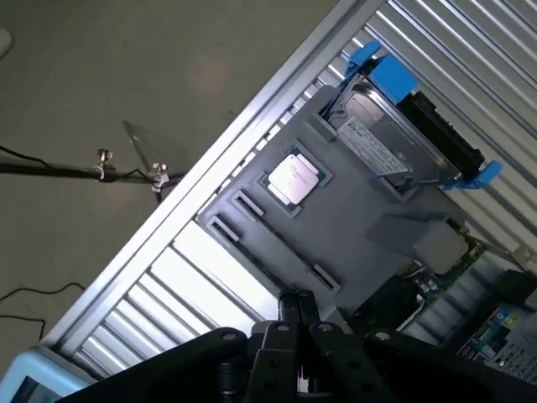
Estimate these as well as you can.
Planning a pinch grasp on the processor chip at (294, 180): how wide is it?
about 47 millimetres

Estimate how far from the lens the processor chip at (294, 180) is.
about 342 millimetres

